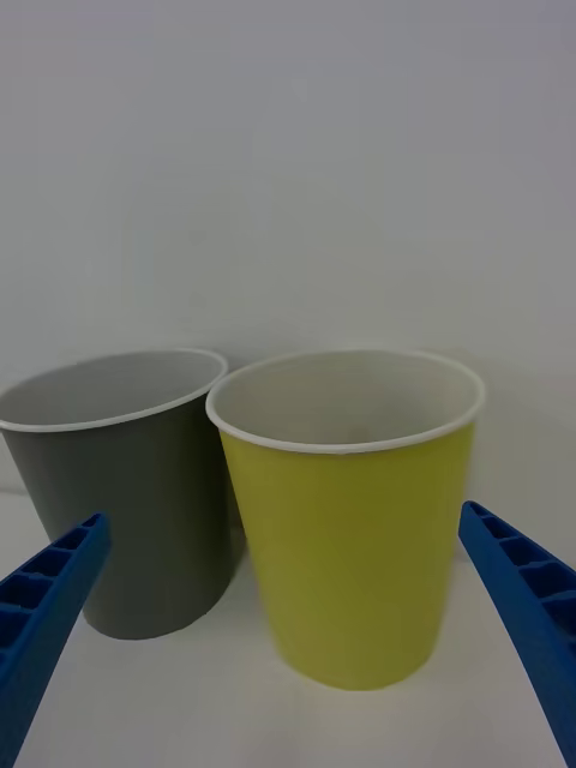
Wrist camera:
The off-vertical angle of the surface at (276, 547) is 6°.
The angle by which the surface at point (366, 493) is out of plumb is 9°.
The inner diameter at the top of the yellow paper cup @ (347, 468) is 19.1 centimetres.
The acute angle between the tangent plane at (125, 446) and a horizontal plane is 83°.
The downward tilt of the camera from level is 20°.
